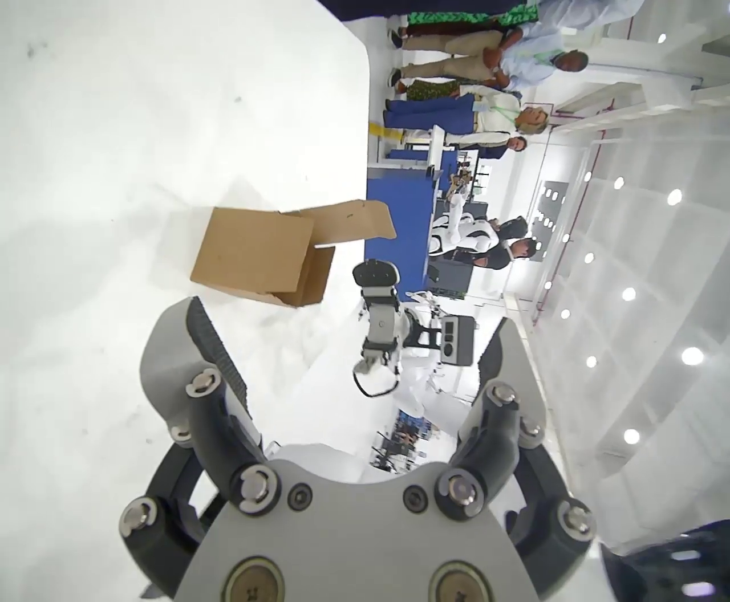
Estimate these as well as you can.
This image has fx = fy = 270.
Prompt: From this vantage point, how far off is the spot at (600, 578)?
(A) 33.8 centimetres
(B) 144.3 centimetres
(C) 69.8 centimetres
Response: A

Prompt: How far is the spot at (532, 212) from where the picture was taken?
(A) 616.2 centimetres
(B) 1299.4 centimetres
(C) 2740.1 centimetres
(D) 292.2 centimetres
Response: A

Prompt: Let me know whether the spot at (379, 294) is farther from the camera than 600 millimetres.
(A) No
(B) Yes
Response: A

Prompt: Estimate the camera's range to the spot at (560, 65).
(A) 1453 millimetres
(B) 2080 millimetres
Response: B

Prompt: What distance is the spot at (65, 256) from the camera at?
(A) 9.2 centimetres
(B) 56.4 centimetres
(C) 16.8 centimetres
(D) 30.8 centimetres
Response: C

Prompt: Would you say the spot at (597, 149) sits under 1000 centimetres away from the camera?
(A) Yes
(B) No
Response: A

